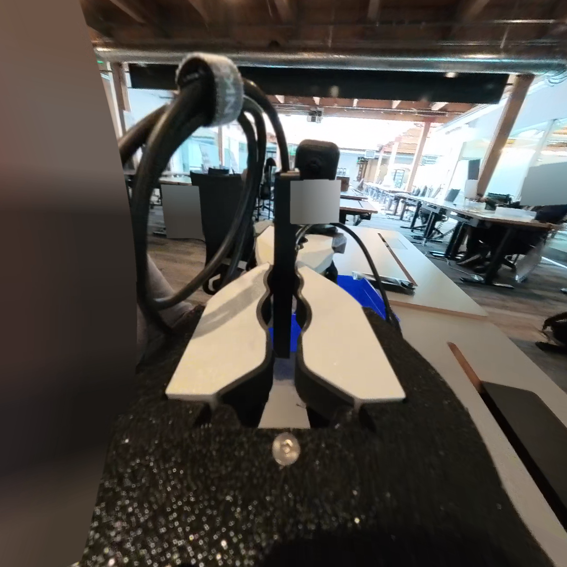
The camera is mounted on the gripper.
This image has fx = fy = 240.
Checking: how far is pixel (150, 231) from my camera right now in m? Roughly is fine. About 3.6 metres.
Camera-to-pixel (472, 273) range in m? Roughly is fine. About 3.2 metres.
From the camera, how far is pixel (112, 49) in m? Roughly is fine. About 4.3 metres.
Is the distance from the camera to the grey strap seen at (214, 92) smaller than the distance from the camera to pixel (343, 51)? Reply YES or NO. YES.
